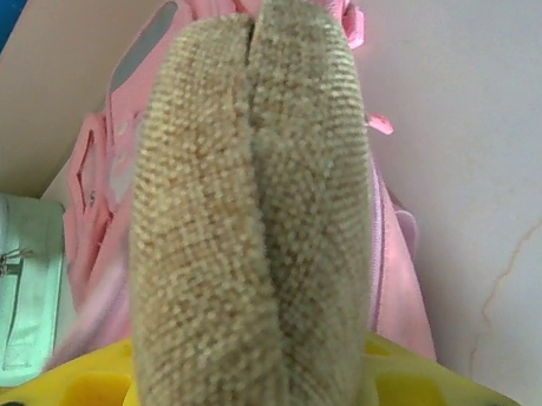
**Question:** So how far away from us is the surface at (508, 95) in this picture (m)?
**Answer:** 0.271

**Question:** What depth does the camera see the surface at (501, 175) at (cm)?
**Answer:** 26.8

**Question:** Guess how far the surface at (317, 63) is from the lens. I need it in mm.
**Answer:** 67

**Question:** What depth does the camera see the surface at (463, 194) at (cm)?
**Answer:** 28.1

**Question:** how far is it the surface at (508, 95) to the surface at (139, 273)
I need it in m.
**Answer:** 0.270

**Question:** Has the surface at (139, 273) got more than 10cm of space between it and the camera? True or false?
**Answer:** false

